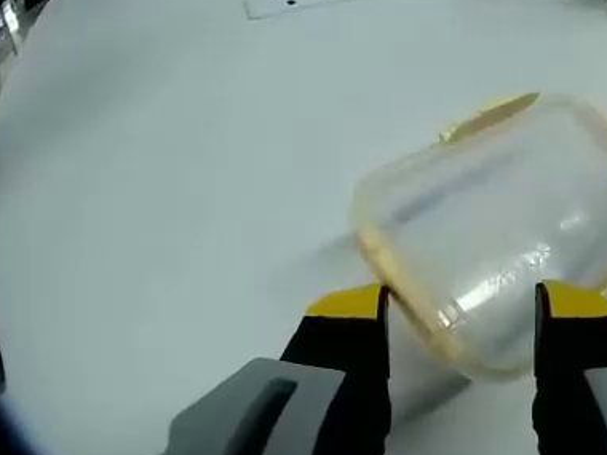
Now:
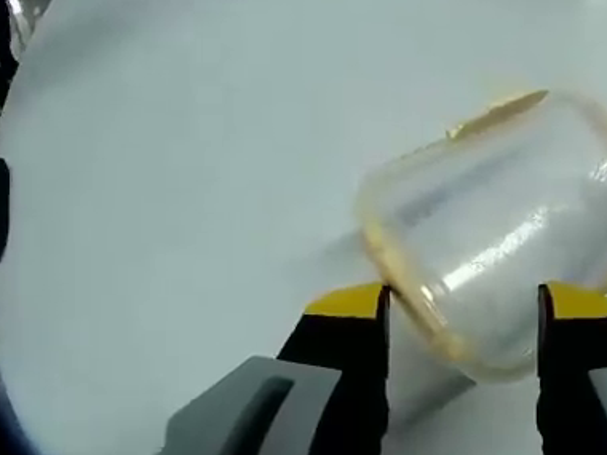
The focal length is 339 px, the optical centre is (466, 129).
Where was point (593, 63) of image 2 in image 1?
out of view
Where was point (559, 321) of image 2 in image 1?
on the gripper
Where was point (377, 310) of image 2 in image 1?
on the gripper
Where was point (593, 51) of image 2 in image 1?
out of view
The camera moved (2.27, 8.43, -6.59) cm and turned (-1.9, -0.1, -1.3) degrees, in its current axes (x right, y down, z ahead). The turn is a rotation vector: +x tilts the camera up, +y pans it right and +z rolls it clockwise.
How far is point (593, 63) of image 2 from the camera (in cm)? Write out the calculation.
Same point in image 1: out of view, so can't triangulate
Depth by eye ≈ 41.5 cm
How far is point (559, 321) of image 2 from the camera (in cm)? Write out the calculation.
Same point in image 1: it moves with the camera, so can't triangulate
Depth by eye ≈ 8.2 cm
